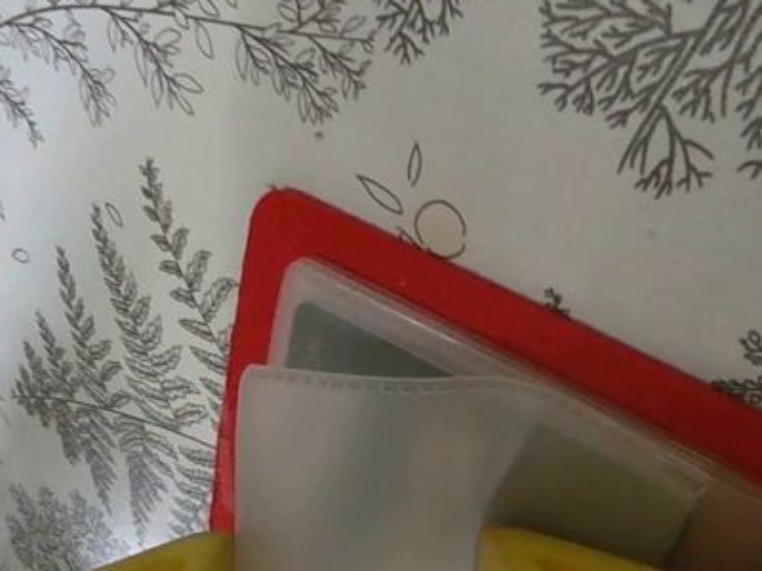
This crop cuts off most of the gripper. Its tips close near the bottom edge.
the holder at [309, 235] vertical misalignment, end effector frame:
3.3 cm up
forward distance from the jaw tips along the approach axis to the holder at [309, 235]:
2.8 cm
